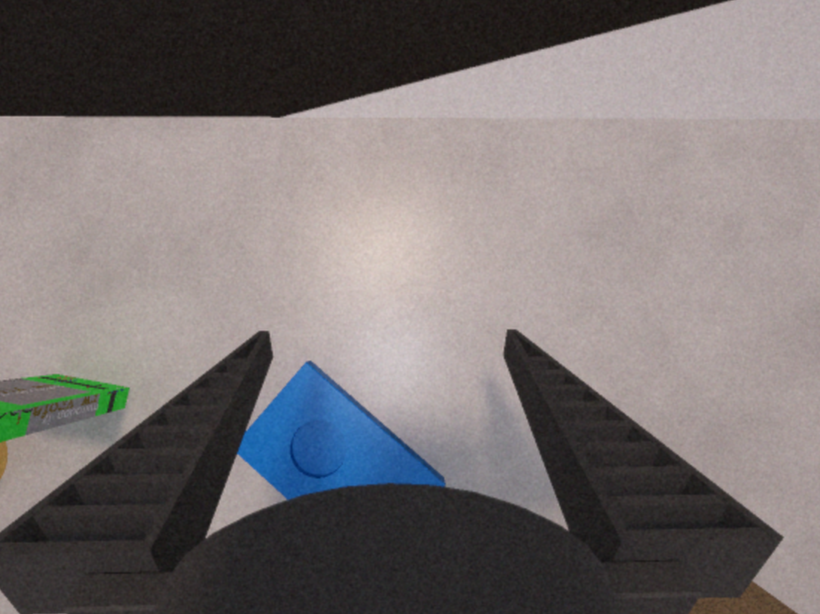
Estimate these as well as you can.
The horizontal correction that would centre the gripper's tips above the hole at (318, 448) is 6.9 cm.
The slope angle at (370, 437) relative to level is 0 deg.
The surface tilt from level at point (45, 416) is 90 deg.
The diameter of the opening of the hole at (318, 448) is 2.9 cm.
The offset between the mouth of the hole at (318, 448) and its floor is 0.5 cm.
